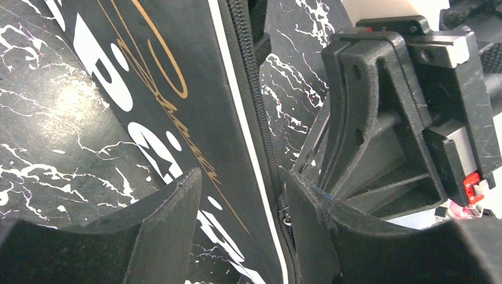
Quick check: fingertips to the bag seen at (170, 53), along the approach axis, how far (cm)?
4 centimeters
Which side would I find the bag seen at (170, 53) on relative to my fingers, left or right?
Left
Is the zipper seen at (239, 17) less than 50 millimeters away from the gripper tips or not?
Nope
